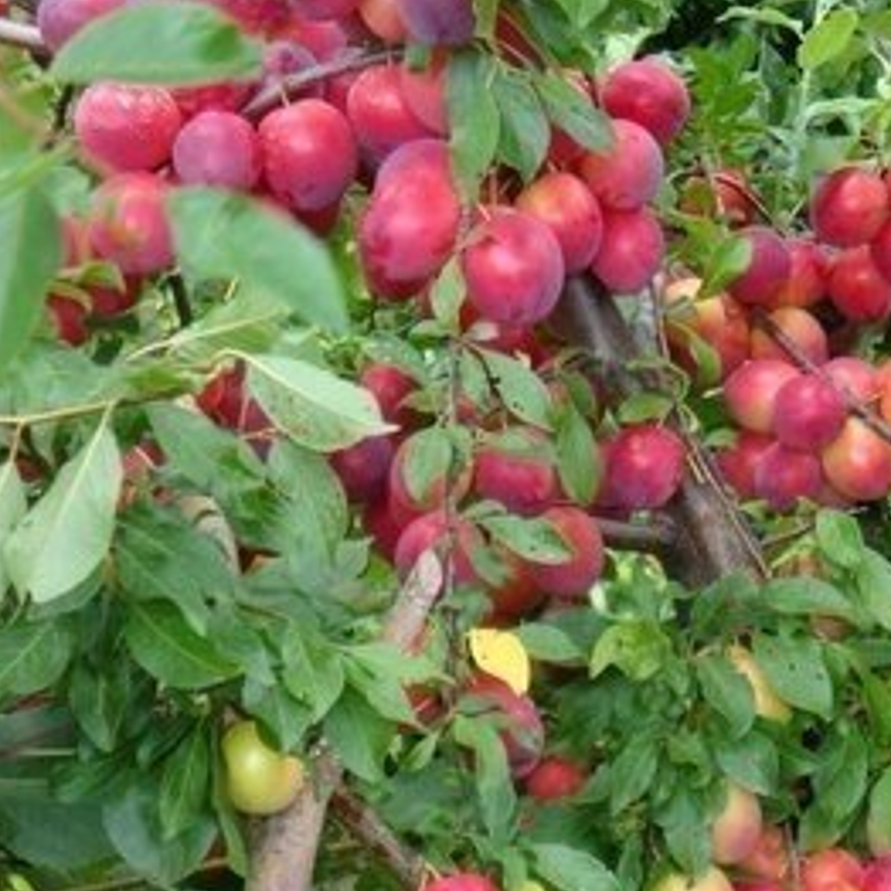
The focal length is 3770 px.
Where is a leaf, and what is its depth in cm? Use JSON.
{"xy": [161, 49], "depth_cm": 100.7}
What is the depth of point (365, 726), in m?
1.51
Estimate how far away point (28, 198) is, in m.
0.98
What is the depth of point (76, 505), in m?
1.39
